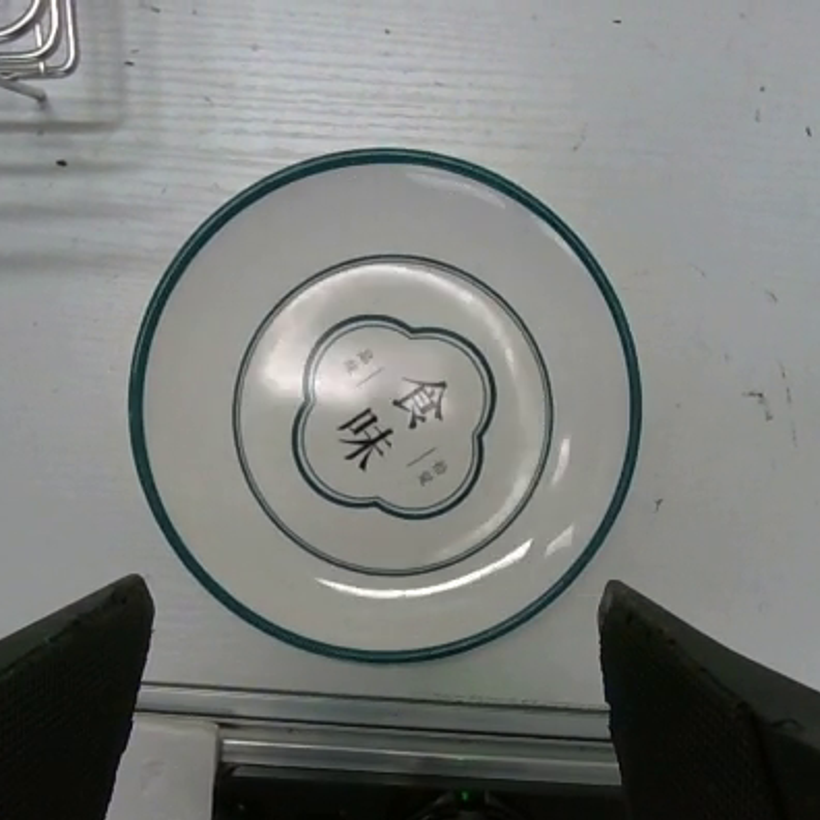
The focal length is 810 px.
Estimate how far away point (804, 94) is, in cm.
29.0
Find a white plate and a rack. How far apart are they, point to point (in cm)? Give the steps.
White plate: at (386, 382), depth ≈ 29.6 cm
Rack: at (25, 40), depth ≈ 28.1 cm
Difference in the image plane ≈ 17.2 cm
Depth difference = 29.6 - 28.1 = 1.5 cm
Straight-line distance = sqrt(difference in the image plane^2 + depth difference^2) = sqrt(17.2^2 + 1.5^2) = 17.3 cm
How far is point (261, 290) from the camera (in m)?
0.290
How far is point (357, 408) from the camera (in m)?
0.297
